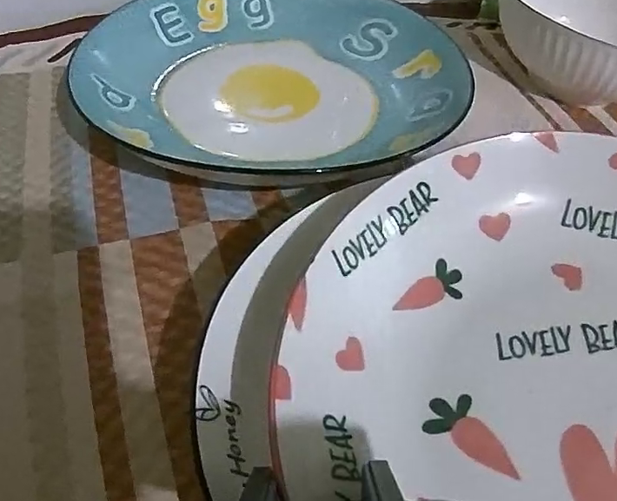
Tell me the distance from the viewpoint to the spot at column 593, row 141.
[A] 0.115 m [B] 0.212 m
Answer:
B
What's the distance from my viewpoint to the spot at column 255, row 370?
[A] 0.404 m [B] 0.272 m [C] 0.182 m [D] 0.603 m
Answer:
C
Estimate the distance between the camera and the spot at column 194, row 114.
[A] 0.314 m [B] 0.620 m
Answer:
A
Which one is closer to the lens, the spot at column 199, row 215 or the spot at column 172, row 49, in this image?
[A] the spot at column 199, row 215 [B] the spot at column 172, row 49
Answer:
A
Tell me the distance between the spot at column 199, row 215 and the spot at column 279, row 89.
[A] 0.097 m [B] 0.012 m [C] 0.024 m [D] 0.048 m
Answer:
A
